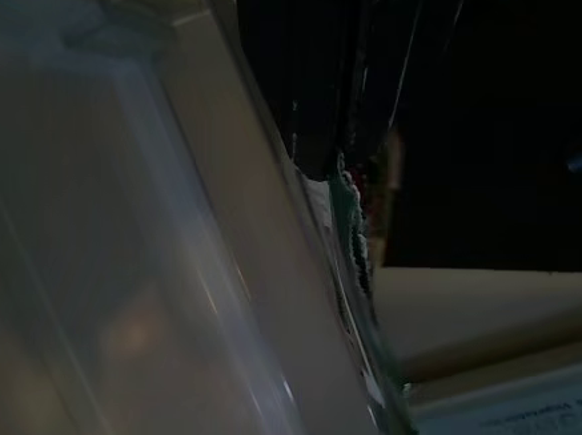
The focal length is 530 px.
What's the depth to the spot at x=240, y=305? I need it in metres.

0.452 m

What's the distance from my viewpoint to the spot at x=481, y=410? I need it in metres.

0.678 m

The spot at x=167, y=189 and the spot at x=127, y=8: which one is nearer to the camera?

The spot at x=127, y=8

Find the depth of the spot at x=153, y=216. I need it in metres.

0.411 m

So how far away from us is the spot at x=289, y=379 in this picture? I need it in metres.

0.462 m

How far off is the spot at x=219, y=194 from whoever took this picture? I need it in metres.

0.446 m

